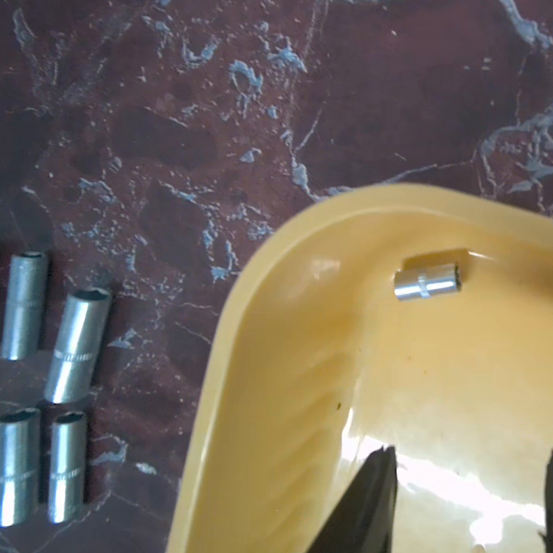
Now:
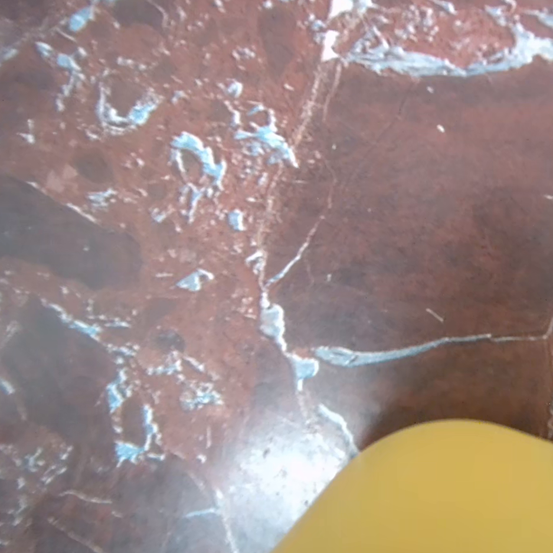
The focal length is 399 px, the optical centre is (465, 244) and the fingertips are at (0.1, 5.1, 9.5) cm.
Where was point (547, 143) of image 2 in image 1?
[462, 31]
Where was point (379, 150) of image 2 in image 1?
[357, 53]
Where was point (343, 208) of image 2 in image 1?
[337, 94]
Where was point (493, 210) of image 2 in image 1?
[431, 82]
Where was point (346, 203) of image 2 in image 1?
[338, 91]
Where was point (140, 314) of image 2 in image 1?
[219, 182]
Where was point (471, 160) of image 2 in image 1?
[415, 51]
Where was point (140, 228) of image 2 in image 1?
[214, 126]
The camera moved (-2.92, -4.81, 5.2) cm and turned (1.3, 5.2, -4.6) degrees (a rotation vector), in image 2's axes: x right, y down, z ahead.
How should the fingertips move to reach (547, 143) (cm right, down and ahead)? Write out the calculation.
Same point in image 1: (462, 31)
Lens distortion: small
Corrected for the turn = (462, 31) rotated by (-1.3, -5.2, 4.6) degrees = (443, 41)
Parallax in x = 443 - 547 = -104 px
Pixels from centre = 443 - 465 = -22 px
Depth = (focal length × move right - pixels from centre × move ahead) / parallax = (399 × (-2.92) - (-22) × 5.2) / (-104) = (-1165.08 - (-114.4)) / (-104) = -1050.68 / (-104) = 10.1 cm
Right of the camera ≈ 2.1 cm
Down from the camera ≈ -2.4 cm
Offset = (right, down, depth) - fingertips = (2.1, -2.4, 10.1) - (0.1, 5.1, 9.5) = (2.0, -7.5, 0.6) cm
Between the fingers? no
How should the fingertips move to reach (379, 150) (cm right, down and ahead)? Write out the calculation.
Same point in image 1: (357, 53)
Lens distortion: small, but non-square pixels can throw off triangulation
Depth ≈ 10.2 cm
Right of the camera ≈ -2.2 cm
Down from the camera ≈ -2.2 cm
Offset = (right, down, depth) - fingertips = (-2.2, -2.2, 10.2) - (0.1, 5.1, 9.5) = (-2.3, -7.3, 0.7) cm
Between the fingers? no
